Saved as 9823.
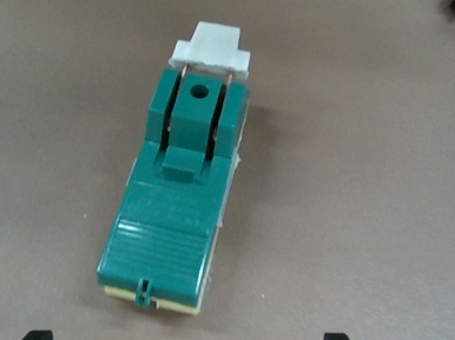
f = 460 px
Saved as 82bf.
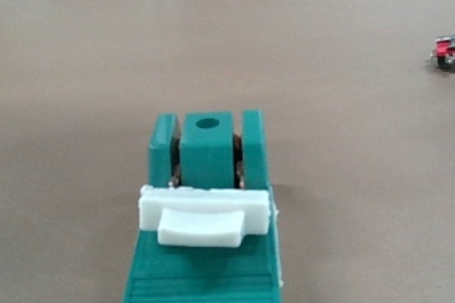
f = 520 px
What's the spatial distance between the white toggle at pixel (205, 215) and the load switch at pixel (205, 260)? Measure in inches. 0.6
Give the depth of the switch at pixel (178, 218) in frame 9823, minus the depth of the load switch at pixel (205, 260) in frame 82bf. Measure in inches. 1.8
